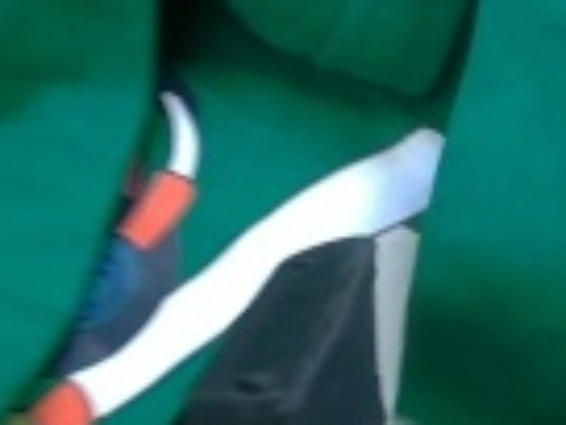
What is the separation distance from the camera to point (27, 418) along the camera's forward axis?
5.55 inches

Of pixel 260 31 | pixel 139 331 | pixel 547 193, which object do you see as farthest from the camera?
pixel 260 31

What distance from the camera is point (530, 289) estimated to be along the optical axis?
10.7 centimetres

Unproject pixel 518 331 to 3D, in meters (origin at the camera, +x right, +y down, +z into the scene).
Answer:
(0.029, 0.015, 0.109)

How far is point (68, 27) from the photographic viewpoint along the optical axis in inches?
5.75

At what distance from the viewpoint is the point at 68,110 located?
149 millimetres

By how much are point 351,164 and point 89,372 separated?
0.169 feet

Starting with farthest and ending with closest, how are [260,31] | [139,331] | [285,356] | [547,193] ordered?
[260,31]
[139,331]
[547,193]
[285,356]

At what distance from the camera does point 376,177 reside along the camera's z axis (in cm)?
15.3

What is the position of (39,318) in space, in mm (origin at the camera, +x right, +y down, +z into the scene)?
(-35, 16, 147)

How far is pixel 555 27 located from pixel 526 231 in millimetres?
30

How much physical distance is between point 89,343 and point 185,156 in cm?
3.2

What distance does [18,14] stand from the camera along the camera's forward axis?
143 mm

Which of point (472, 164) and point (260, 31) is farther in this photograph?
point (260, 31)

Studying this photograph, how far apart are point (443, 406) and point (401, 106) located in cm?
6.0

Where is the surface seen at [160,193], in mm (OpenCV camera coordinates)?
(-18, -3, 147)

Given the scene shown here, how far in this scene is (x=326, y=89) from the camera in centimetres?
16.2

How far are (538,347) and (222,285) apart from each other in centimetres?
5.0

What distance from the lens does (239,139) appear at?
0.157 meters

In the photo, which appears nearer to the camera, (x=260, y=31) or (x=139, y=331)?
(x=139, y=331)

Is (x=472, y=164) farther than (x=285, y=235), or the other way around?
(x=285, y=235)

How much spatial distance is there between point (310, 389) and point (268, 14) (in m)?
0.090

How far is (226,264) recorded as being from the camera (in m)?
0.141
